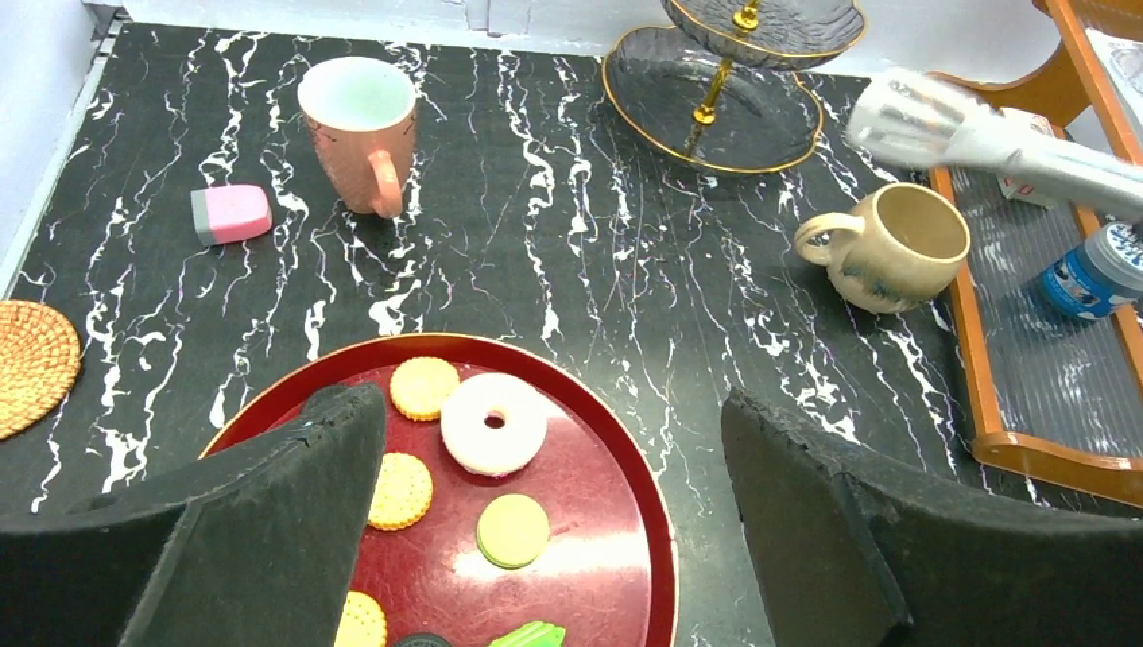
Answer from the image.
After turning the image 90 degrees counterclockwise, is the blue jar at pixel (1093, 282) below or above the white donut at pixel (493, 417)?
above
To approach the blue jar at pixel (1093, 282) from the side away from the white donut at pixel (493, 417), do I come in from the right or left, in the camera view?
right
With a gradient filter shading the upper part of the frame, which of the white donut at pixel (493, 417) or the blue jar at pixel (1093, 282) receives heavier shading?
the blue jar
